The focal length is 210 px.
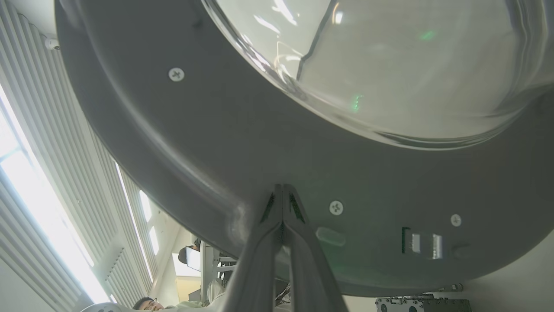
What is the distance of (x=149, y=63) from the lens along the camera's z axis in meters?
0.102

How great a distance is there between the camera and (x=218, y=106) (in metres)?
0.105

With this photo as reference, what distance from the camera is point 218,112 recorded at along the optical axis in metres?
0.105

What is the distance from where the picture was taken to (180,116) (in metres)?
0.102

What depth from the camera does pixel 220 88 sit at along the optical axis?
0.106 meters

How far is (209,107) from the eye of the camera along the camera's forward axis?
104 mm

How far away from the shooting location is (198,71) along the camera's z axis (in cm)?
10.4
